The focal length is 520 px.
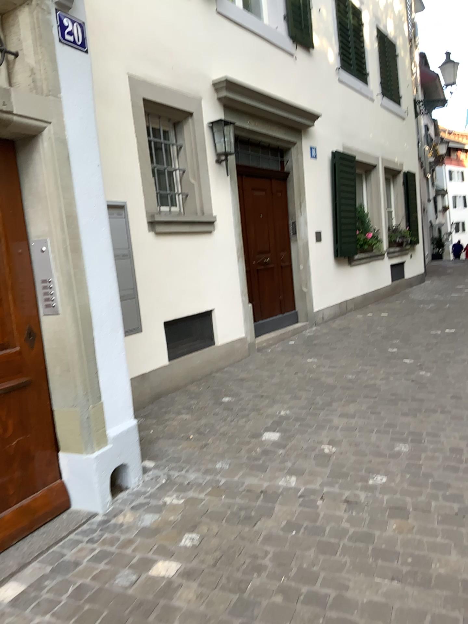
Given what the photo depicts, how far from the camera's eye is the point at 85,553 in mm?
2232

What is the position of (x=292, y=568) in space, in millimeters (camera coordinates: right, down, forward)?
(232, 1024, 2029)

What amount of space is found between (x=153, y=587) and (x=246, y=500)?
2.40ft

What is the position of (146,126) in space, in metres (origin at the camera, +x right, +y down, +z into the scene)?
(-0.76, -1.56, 4.55)

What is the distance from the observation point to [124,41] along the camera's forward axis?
416cm

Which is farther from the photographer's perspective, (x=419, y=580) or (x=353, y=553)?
(x=353, y=553)

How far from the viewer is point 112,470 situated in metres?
2.82

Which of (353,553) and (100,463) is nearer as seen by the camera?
(353,553)

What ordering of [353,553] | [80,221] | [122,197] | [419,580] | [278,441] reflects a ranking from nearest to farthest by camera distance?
[419,580] → [353,553] → [80,221] → [278,441] → [122,197]

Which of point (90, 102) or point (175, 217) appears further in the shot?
point (175, 217)

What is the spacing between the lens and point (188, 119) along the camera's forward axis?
4.97 metres

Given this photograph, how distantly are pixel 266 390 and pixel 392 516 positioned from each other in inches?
83.7

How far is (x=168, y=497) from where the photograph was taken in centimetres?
268

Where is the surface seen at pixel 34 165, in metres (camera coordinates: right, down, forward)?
(-0.91, -0.64, 2.38)

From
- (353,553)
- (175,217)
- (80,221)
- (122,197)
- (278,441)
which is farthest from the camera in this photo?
(175,217)

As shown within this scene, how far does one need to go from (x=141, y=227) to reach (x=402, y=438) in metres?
2.50

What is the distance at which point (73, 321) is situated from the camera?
2543mm

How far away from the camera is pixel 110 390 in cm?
271

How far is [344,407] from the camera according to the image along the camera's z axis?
3.88 meters

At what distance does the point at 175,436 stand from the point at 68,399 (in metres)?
1.18

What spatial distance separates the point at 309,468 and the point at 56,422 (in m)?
1.39

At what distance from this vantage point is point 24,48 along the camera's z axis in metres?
2.37

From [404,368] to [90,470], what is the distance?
10.6ft
